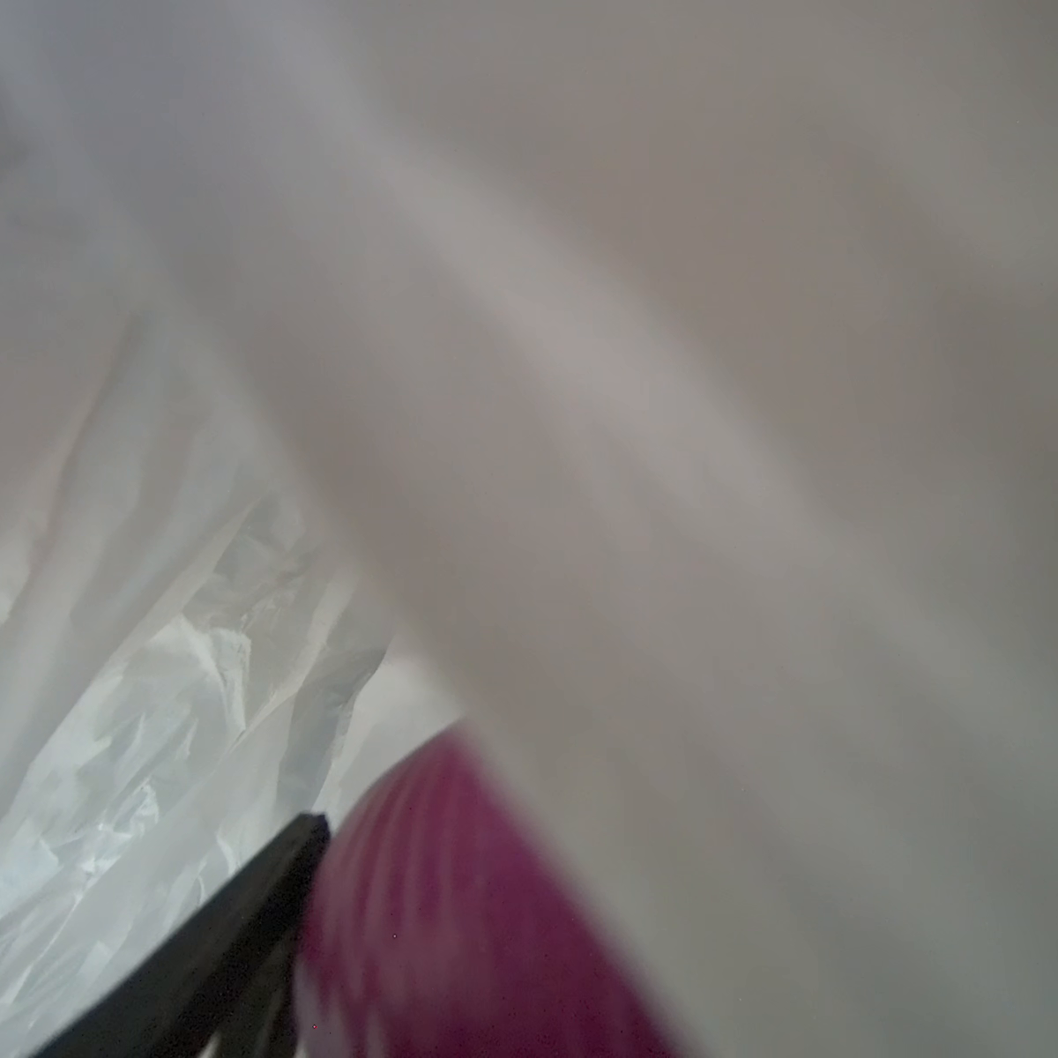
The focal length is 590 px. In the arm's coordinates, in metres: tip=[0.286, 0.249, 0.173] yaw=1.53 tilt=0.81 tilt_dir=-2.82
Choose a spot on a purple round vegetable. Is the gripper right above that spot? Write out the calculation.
Purple round vegetable: at (479, 915)
Spot straight below the gripper: (567, 848)
Offset right in the picture ≈ -0.005 m
Offset up in the picture ≈ -0.004 m
Picture right, in the arm's axes = (cos(yaw), sin(yaw)) = (cos(1.53), sin(1.53)) = (0.041, 0.999)
Picture up, in the arm's axes = (-sin(yaw), cos(yaw)) = (-0.999, 0.041)
Move = offset right · picture right + offset up · picture up = -0.005 · (0.041, 0.999) + (-0.004) · (-0.999, 0.041) = (0.004, -0.005) m
Target = tip + move = (0.286, 0.249) + (0.004, -0.005) = (0.290, 0.244) m
Length of the move = √(0.004² + (-0.005)²) = 0.006 m
Lined up (within 0.02 m)? 0.006 < 0.02, so yes
